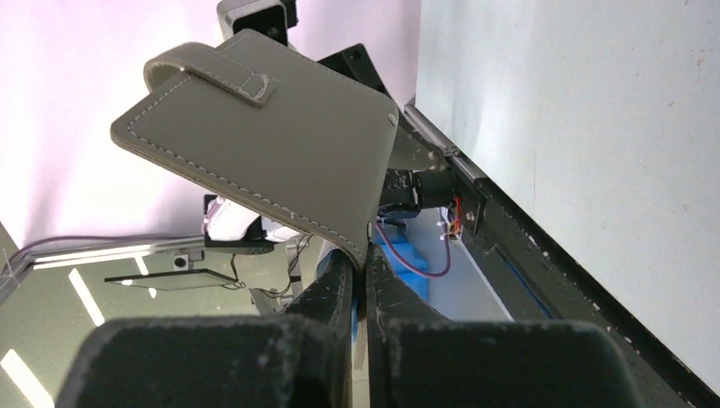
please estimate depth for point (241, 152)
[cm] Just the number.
11.3

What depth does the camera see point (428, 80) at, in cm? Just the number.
68.1

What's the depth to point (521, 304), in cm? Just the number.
43.8

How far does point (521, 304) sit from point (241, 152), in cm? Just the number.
42.0

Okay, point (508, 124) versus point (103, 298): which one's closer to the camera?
point (508, 124)

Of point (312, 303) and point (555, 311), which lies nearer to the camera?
point (312, 303)

